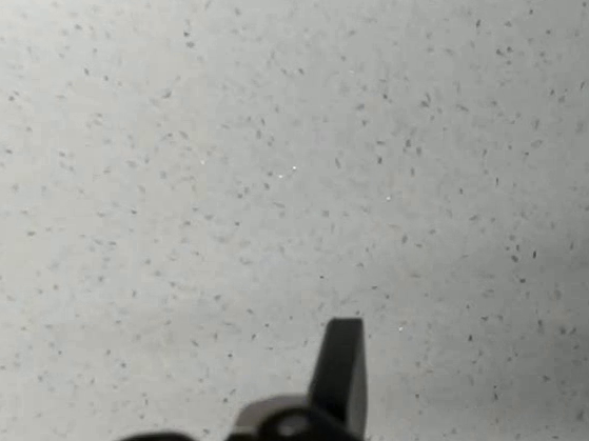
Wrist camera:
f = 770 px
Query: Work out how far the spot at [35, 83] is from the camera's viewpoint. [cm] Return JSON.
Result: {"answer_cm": 34.3}
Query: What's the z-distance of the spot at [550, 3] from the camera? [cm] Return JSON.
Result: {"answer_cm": 27.1}
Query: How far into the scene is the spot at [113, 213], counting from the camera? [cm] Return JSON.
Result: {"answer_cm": 34.5}
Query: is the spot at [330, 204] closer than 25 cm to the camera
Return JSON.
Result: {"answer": false}
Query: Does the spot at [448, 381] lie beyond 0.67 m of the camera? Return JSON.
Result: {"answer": false}
